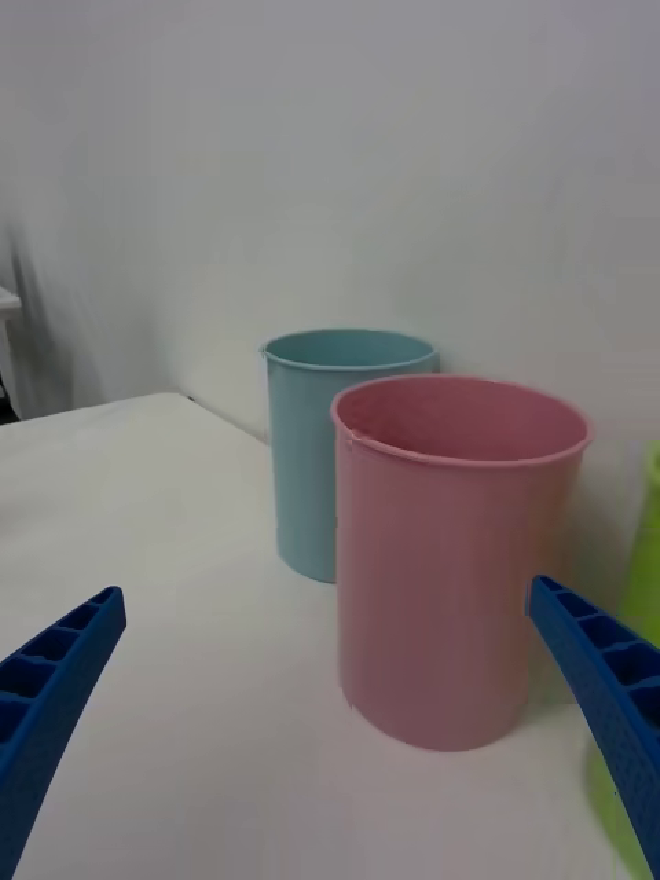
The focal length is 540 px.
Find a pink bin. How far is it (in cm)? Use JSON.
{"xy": [453, 557], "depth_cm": 30.3}
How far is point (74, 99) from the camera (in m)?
1.129
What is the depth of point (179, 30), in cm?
75.8
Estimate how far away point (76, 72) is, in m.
1.086
